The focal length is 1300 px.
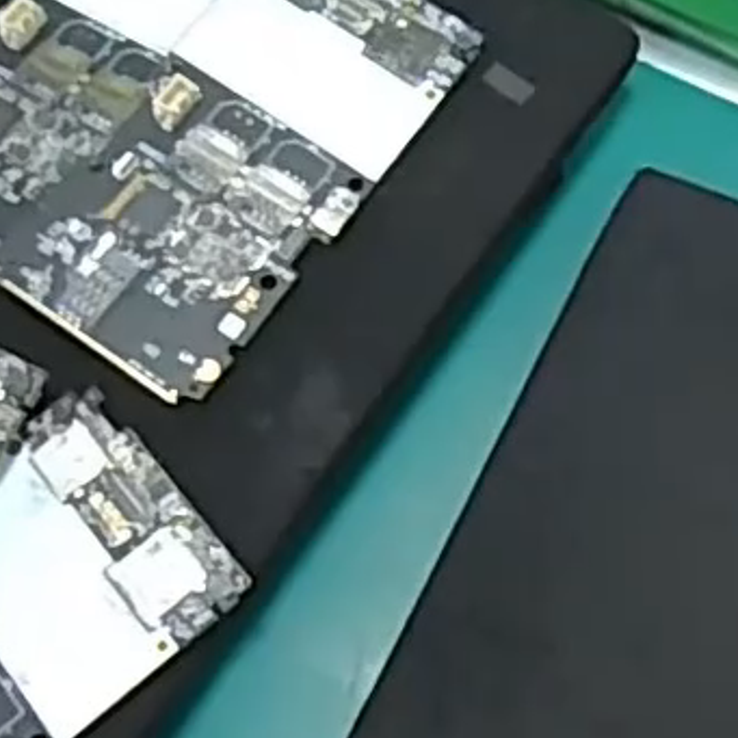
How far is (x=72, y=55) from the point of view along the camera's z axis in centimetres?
35.6

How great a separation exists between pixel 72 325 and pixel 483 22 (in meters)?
0.139

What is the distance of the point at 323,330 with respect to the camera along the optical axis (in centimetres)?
32.5

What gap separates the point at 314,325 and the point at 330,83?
6.8 cm

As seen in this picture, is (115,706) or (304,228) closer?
(115,706)

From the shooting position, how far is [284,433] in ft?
1.037

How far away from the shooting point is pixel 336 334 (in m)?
0.324

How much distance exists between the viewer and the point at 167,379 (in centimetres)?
31.8

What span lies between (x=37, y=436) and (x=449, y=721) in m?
0.118

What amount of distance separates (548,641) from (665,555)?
0.036 meters

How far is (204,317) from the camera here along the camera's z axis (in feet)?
1.057

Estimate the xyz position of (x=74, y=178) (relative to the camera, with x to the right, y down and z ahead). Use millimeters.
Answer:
(-77, -50, 336)

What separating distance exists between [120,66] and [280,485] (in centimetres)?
12.9

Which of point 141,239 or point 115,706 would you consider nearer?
point 115,706

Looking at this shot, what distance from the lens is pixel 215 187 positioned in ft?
1.094

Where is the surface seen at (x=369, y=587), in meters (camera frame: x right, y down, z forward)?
(0.000, 0.052, 0.315)

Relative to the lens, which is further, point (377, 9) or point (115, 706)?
point (377, 9)

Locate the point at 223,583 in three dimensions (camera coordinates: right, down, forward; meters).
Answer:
(-0.033, 0.049, 0.300)

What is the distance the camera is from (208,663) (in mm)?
303

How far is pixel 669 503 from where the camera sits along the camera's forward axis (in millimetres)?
322

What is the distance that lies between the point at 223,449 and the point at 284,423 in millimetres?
16
